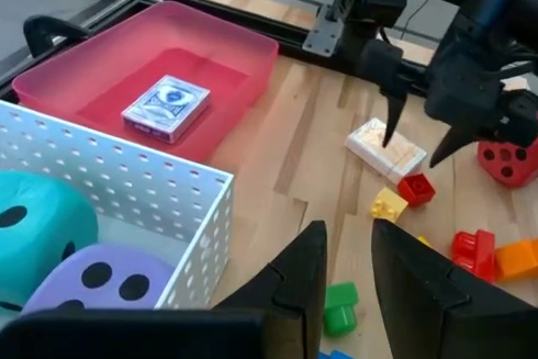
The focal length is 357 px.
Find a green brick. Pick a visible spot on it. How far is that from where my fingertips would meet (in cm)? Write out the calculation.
Where the fingertips would meet: at (352, 233), depth: about 11.0 cm
Green brick: at (340, 305), depth: about 30.6 cm
Ahead = object depth - fingertip depth = 30.6 - 11.0 = 19.6 cm
Right of the fingertips: about 0.9 cm
Down from the fingertips: about 9.7 cm
Distance = sqrt(ahead^2 + right^2 + down^2) = sqrt(19.6^2 + 0.9^2 + 9.7^2) = 21.9 cm
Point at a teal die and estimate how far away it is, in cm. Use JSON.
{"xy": [14, 218], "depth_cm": 23.8}
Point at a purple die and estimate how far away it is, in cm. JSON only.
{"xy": [104, 278], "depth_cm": 22.7}
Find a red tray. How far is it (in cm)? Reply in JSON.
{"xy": [201, 42], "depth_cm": 53.4}
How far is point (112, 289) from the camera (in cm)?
22.4
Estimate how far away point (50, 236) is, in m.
0.243
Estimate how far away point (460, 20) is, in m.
0.307
